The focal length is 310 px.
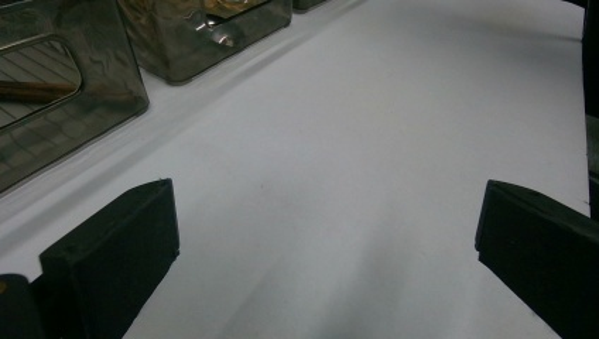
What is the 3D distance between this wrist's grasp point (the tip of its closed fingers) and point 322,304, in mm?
53

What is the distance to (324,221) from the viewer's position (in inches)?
6.26

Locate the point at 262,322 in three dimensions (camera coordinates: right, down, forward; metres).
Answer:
(-0.015, 0.062, 0.124)

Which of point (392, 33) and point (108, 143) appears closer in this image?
point (108, 143)

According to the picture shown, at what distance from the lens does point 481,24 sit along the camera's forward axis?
0.35 meters

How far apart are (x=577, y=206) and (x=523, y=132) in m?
0.07

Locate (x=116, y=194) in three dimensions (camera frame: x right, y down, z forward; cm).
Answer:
(-9.4, 1.3, 15.7)

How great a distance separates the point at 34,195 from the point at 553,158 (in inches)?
12.28

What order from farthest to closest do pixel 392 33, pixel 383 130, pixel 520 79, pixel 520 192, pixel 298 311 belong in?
pixel 392 33 > pixel 520 79 > pixel 383 130 > pixel 298 311 > pixel 520 192

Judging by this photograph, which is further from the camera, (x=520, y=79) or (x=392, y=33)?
(x=392, y=33)

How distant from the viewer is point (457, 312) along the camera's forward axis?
0.440 feet

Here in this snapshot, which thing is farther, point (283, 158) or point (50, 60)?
point (50, 60)

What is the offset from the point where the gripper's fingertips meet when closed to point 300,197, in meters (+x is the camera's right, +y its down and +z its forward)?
(-0.009, 0.007, 0.054)

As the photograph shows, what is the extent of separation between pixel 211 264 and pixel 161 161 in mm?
71

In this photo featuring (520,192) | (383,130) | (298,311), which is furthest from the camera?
(383,130)

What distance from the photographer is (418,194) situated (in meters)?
0.18

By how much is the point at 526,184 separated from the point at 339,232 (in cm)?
12.8

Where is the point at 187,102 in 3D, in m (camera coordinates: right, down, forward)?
(-0.077, -0.046, 0.210)

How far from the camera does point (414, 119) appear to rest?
0.731 ft

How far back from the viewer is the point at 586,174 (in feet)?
0.66

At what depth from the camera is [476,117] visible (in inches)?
9.07

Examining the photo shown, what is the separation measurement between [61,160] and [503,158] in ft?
0.88

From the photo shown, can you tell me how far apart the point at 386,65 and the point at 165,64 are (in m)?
0.18

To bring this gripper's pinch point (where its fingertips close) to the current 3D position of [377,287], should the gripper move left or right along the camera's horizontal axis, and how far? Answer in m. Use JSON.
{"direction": "right", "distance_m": 0.026}

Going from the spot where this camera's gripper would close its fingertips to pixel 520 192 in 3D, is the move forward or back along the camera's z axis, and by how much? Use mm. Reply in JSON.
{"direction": "back", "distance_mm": 39}

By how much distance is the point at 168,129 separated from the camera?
192mm

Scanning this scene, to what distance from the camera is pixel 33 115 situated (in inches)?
5.71
